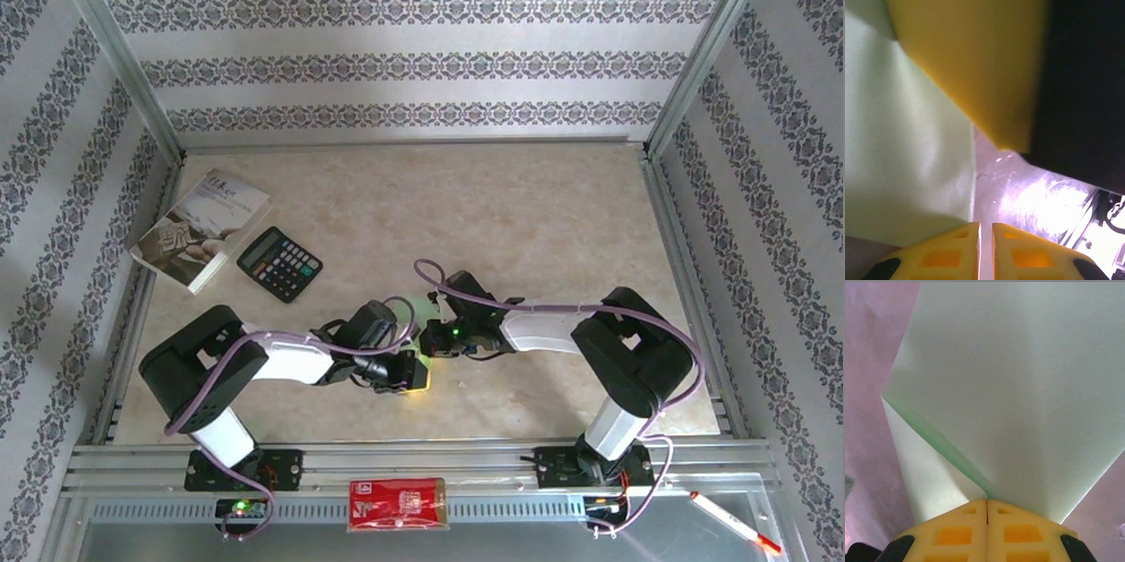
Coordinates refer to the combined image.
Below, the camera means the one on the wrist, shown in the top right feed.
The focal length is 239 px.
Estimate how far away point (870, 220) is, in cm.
6.1
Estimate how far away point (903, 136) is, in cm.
6.2
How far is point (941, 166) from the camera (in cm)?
7.5
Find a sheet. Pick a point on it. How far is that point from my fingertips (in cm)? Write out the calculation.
Where the fingertips would meet: pixel (986, 234), depth ≈ 9.4 cm
Sheet: pixel (874, 134), depth ≈ 5.6 cm
Ahead = object depth - fingertip depth = 5.6 - 9.4 = -3.8 cm
Right of the fingertips ≈ -2.7 cm
Down from the fingertips ≈ -3.7 cm
Distance = √(ahead² + right² + down²) = √((-3.8)² + (-2.7)² + (-3.7)²) = 6.0 cm
